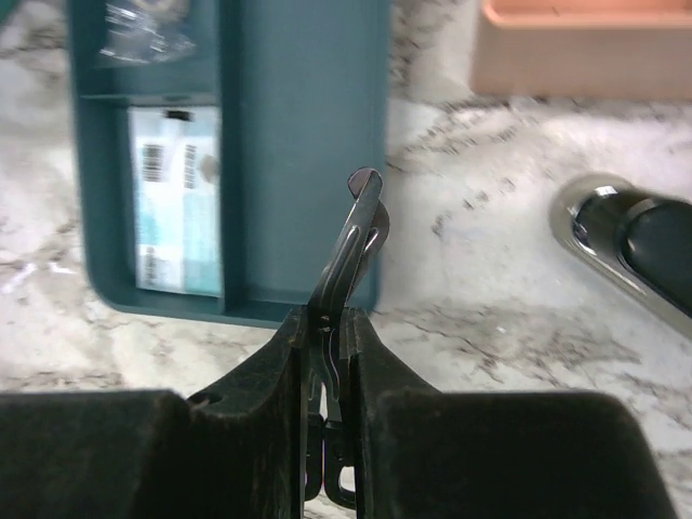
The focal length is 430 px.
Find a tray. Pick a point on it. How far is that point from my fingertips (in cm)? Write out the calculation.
Where the fingertips would meet: at (328, 313), depth ≈ 14.9 cm
Tray: at (292, 70), depth ≈ 20.5 cm
Forward = object depth - fingertip depth = 20.5 - 14.9 = 5.6 cm
Right of the fingertips ≈ -2.0 cm
Down from the fingertips ≈ -11.1 cm
Total distance = √(forward² + right² + down²) = √(5.6² + (-2.0)² + (-11.1)²) = 12.6 cm
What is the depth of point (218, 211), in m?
0.20
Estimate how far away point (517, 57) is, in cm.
13.2
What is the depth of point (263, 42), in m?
0.21
